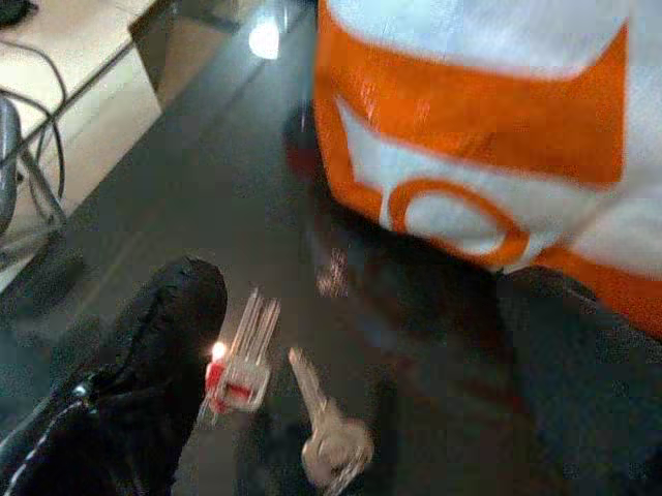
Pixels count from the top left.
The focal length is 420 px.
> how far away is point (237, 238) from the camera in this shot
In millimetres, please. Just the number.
207
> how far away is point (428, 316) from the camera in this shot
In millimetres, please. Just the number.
193
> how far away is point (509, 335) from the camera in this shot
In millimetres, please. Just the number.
96
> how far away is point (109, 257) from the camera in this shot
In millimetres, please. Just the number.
196
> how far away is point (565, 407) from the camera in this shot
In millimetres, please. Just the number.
73
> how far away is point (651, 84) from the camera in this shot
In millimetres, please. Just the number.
100
